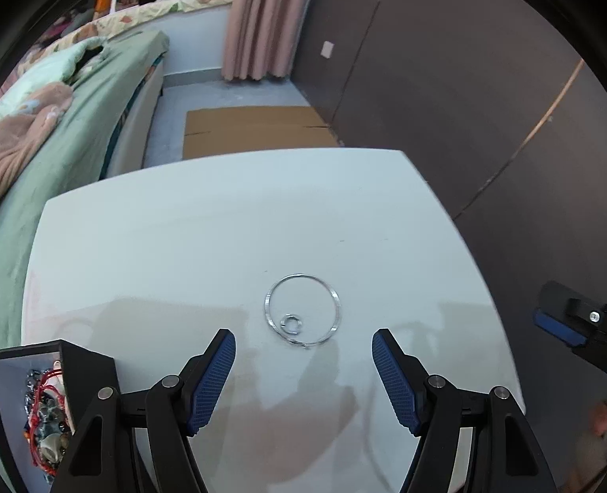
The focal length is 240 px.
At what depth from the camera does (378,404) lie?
0.432ft

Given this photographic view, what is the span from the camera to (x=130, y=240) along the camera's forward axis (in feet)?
0.50

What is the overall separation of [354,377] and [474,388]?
0.396 feet

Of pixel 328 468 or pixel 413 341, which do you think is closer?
pixel 328 468

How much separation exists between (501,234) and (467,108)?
0.33 metres

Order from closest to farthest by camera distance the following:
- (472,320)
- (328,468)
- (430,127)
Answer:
(328,468)
(472,320)
(430,127)

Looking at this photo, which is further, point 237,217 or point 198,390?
point 237,217

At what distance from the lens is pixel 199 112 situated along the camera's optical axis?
3.309 ft

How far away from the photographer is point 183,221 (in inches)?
6.78

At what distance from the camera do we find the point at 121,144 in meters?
0.45

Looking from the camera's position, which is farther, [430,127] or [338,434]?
[430,127]

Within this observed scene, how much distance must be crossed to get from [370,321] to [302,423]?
0.08 meters

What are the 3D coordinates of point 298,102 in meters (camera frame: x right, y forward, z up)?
(-0.025, 1.226, 0.834)

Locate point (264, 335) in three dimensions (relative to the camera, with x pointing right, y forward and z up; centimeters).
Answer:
(-2.5, 14.3, -5.5)

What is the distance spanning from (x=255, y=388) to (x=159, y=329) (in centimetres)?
7.1

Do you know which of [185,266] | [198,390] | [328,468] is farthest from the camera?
[185,266]

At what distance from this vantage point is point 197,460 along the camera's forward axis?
0.295 ft

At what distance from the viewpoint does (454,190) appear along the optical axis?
0.56 metres

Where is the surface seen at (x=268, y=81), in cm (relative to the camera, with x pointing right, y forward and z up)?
(-22.9, 133.7, 109.9)

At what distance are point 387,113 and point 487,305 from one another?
75.3 centimetres

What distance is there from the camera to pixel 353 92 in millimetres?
860

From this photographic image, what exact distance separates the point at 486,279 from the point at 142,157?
1.07 meters

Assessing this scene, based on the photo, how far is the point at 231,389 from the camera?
0.12 metres
